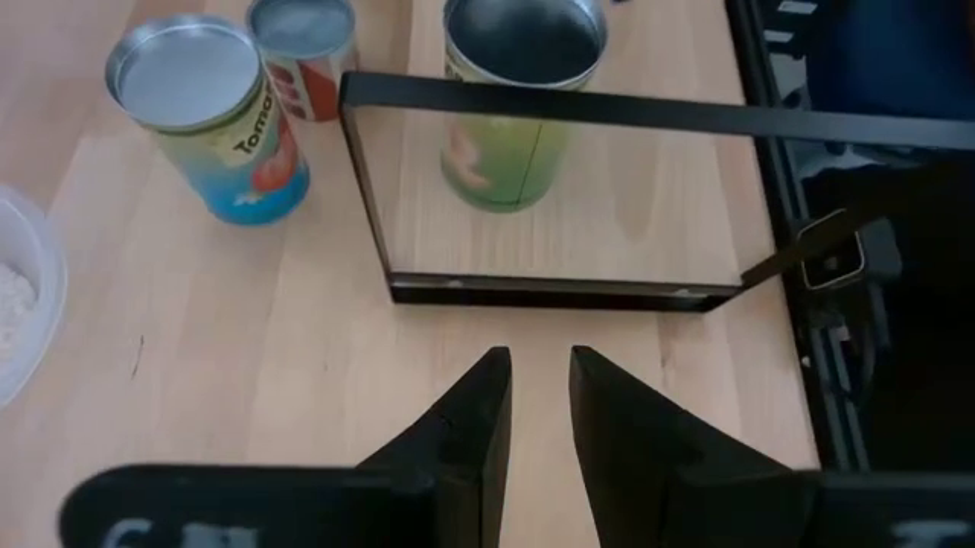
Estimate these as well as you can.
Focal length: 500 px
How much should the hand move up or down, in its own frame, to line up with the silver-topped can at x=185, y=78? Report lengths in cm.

Up 6.6 centimeters.

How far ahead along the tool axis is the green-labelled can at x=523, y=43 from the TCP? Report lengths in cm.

~12.2 centimeters.

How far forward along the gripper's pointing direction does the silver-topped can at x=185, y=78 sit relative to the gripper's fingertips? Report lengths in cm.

~15.1 centimeters.

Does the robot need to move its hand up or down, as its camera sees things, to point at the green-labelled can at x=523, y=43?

Up.

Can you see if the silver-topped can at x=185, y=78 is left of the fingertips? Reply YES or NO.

YES.

